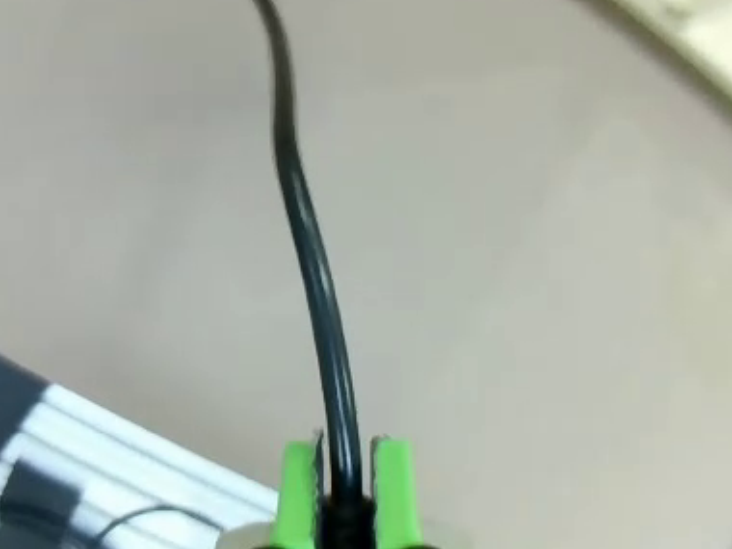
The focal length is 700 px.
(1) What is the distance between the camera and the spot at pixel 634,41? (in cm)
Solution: 49.1
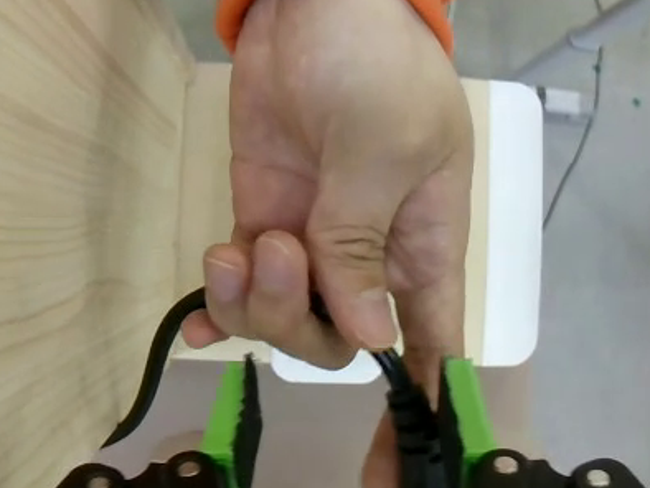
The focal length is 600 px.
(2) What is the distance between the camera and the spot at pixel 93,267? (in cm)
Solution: 20.7
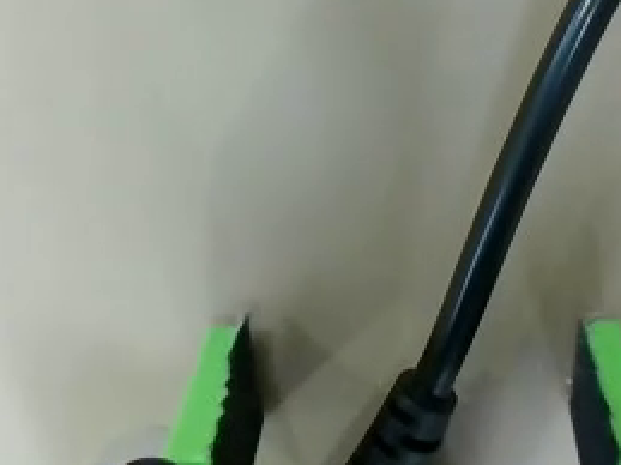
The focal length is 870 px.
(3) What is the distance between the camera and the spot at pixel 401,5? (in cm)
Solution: 14.3
